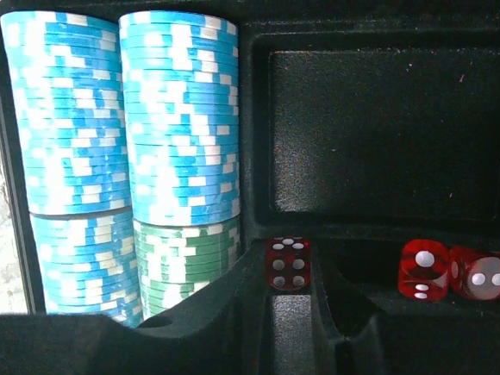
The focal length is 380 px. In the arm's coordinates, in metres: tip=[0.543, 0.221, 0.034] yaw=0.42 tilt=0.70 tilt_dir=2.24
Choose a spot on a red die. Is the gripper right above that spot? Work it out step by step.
Red die: at (288, 259)
Spot straight below the gripper: (288, 252)
Gap right in the picture ≈ 0.002 m
Gap up in the picture ≈ 0.000 m
Picture right, in the arm's axes = (cos(yaw), sin(yaw)) = (cos(0.42), sin(0.42)) = (0.913, 0.408)
Picture up, in the arm's axes = (-sin(yaw), cos(yaw)) = (-0.408, 0.913)
Move = gap right × picture right + gap up × picture up = 0.002 × (0.913, 0.408) + 0.000 × (-0.408, 0.913) = (0.002, 0.001) m
New position = tip + move = (0.543, 0.221) + (0.002, 0.001) = (0.545, 0.222) m
Length of the move = √(0.002² + 0.001²) = 0.002 m
Lined up (within 0.02 m)? 0.002 < 0.02, so yes
